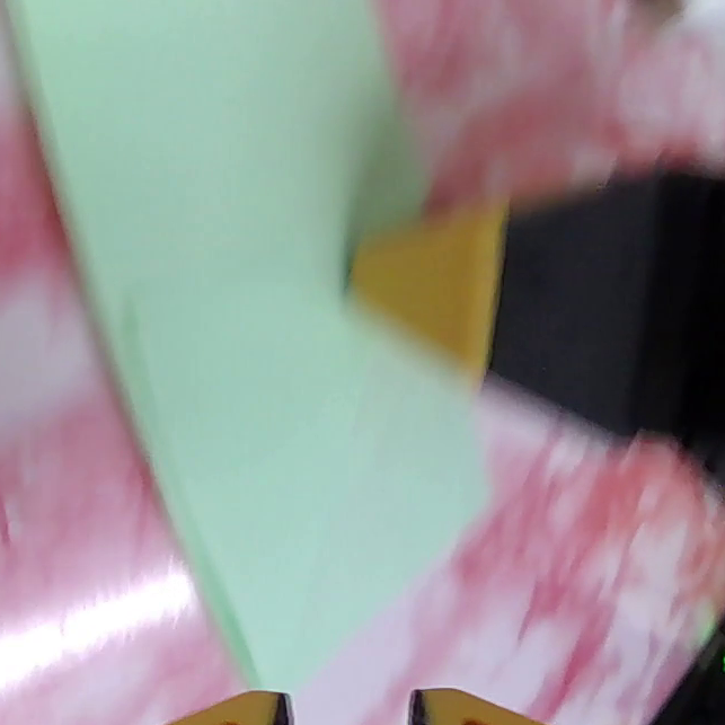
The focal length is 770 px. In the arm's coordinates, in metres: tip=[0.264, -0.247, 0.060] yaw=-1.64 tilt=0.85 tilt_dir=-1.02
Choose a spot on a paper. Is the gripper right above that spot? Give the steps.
Paper: pixel (203, 61)
Where the gripper would land: (97, 586)
Gap right in the picture ≈ 0.022 m
Gap up in the picture ≈ 0.101 m
Picture right, in the arm's axes = (cos(yaw), sin(yaw)) = (cos(-1.64), sin(-1.64)) = (-0.069, -0.998)
Picture up, in the arm's axes = (-sin(yaw), cos(yaw)) = (0.998, -0.069)
Move = gap right × picture right + gap up × picture up = 0.022 × (-0.069, -0.998) + 0.101 × (0.998, -0.069) = (0.099, -0.029) m
Goal = tip + move = (0.264, -0.247) + (0.099, -0.029) = (0.363, -0.276) m
Length of the move = √(0.099² + (-0.029)²) = 0.103 m
Lined up (within 0.02 m)? 0.103 ≥ 0.02, so no
